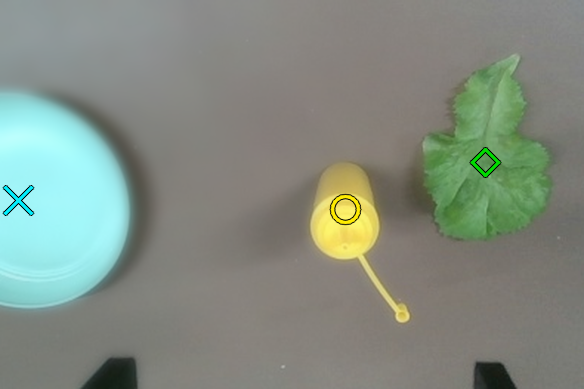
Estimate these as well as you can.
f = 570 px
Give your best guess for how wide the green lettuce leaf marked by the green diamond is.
9.5cm.

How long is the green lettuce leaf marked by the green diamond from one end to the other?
14.2cm.

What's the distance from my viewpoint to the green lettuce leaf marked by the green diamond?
52.0cm.

